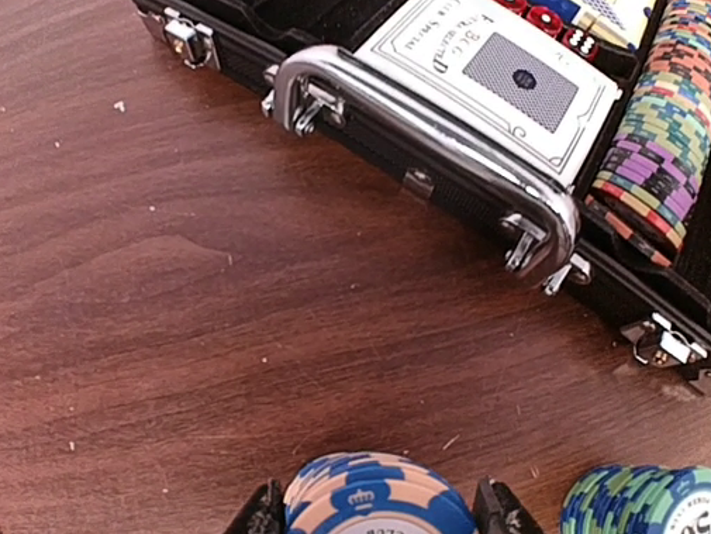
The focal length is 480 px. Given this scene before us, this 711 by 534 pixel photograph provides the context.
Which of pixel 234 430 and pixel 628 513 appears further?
pixel 234 430

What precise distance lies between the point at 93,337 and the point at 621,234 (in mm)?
179

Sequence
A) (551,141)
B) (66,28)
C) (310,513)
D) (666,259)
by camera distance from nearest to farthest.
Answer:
(310,513) → (666,259) → (551,141) → (66,28)

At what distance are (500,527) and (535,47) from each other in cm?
16.6

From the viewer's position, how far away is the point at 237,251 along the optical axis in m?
0.163

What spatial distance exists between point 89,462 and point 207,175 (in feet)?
0.370

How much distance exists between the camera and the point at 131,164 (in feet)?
0.562

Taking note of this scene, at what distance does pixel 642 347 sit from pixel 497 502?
93 millimetres

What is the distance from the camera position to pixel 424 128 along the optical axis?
4.74 inches

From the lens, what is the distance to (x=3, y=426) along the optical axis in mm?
138

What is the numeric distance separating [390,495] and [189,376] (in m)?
0.091

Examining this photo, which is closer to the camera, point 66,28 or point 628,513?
point 628,513

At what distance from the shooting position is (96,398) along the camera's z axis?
14.5cm

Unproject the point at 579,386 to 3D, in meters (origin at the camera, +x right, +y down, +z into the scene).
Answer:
(0.079, 0.043, 0.154)

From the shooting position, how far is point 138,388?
0.147m

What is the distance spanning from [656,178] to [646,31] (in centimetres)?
10.3

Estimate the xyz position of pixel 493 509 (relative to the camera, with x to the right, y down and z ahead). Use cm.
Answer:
(2.6, 4.6, 8.0)

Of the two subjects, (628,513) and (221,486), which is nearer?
(628,513)

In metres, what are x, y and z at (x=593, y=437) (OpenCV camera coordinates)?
(0.084, 0.061, 0.148)

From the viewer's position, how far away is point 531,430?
0.149 metres

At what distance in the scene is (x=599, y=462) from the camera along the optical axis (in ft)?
0.478

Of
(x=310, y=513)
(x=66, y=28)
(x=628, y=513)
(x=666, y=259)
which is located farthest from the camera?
(x=66, y=28)

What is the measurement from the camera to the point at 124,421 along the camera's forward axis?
143 millimetres
